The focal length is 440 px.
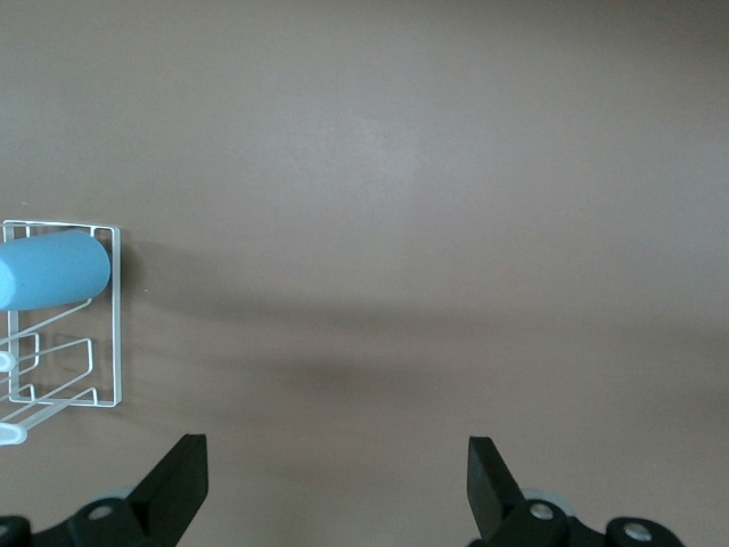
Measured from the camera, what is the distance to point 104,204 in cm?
53.6

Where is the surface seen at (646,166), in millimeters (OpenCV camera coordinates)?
(336, -135, 528)

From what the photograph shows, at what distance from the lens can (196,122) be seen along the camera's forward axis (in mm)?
522

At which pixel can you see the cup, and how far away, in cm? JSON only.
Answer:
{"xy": [51, 272], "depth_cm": 42.6}

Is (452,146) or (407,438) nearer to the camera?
(452,146)

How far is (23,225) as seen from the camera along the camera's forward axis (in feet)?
1.751

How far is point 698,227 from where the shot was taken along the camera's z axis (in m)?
0.538

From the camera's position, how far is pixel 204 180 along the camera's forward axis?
531 mm

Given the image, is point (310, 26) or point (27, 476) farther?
point (27, 476)

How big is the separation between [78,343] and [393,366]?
40.3 cm

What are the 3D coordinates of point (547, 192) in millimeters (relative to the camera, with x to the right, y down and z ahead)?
(217, -105, 533)

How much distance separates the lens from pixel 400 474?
0.583 m

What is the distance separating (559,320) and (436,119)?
0.958ft

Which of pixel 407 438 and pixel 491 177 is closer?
pixel 491 177

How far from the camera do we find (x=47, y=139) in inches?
20.68

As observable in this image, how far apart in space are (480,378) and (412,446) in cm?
12.5

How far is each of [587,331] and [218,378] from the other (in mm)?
474

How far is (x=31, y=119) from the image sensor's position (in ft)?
1.713

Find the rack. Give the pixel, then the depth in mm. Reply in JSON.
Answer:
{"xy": [115, 343], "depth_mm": 555}
